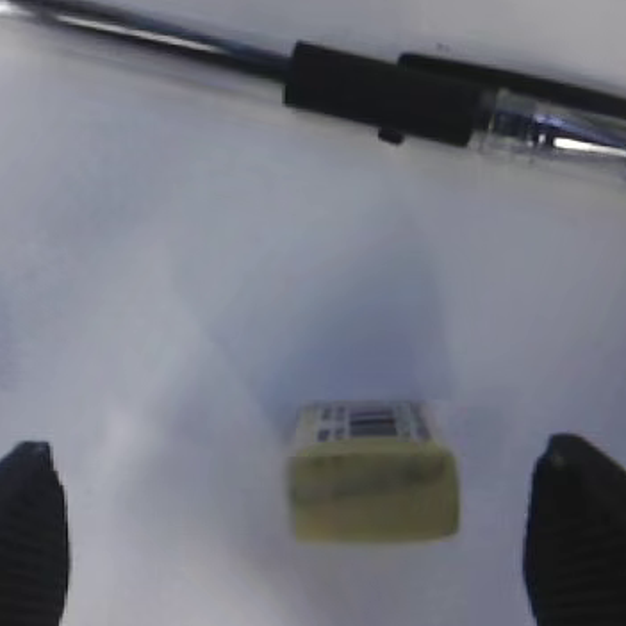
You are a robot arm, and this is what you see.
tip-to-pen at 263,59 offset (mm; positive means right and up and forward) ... (-4, +48, +43)
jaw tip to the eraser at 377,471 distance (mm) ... 13
